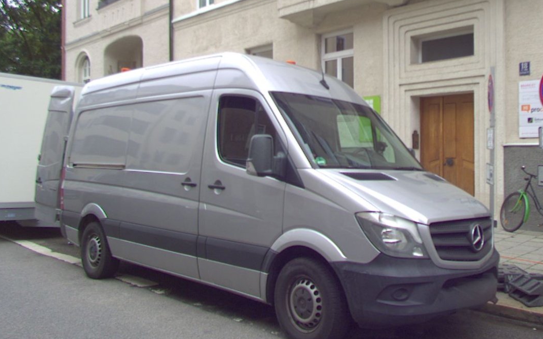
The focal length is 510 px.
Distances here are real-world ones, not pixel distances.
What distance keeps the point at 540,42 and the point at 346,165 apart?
21.4 ft

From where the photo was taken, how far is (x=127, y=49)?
2240 centimetres

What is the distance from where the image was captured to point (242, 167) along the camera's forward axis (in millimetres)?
4612

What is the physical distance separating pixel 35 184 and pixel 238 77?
4798 mm

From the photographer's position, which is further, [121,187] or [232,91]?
[121,187]

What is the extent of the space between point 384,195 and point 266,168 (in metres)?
1.00

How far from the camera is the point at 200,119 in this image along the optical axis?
201 inches

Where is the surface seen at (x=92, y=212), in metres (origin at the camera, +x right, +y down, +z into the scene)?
(-2.19, 0.51, 6.64)

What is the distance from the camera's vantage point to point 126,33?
20.6m

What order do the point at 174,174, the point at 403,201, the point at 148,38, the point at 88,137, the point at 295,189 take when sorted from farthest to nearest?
the point at 148,38 → the point at 88,137 → the point at 174,174 → the point at 295,189 → the point at 403,201

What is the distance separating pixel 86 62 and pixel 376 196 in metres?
23.1

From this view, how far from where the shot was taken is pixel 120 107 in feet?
21.0

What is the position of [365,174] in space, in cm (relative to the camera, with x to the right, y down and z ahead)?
(73, 4, 395)

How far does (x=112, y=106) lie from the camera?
6.61m

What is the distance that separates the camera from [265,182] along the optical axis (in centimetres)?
432

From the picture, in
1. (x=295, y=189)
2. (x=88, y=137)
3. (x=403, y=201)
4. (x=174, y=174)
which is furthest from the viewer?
(x=88, y=137)

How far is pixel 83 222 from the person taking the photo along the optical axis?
276 inches

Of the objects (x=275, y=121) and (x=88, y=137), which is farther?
(x=88, y=137)

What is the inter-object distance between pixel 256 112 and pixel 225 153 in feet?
1.47

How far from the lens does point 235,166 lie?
465 cm

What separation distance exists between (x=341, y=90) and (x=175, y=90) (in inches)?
71.0

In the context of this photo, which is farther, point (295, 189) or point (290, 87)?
point (290, 87)

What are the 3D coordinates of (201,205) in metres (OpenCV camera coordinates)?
(-0.63, 0.32, 4.85)
